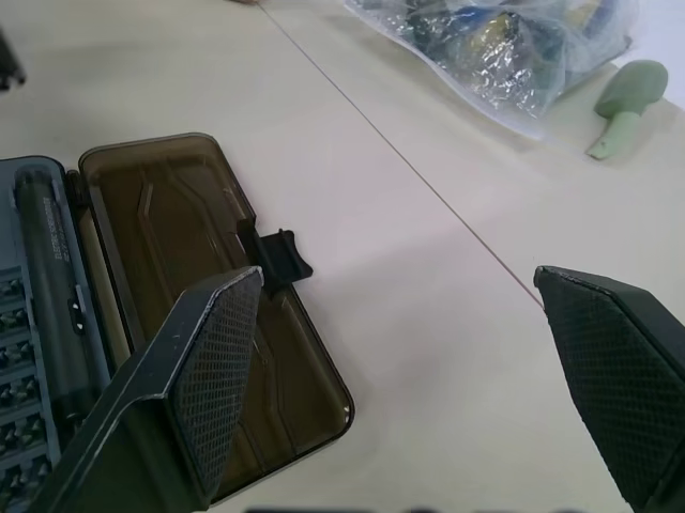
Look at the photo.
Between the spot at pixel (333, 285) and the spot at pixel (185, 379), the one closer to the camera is the spot at pixel (185, 379).
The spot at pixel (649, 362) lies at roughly 0.064 meters from the camera.
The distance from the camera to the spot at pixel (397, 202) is 0.306 meters.
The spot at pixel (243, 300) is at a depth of 0.090 meters.
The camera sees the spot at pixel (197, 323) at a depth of 0.069 meters.
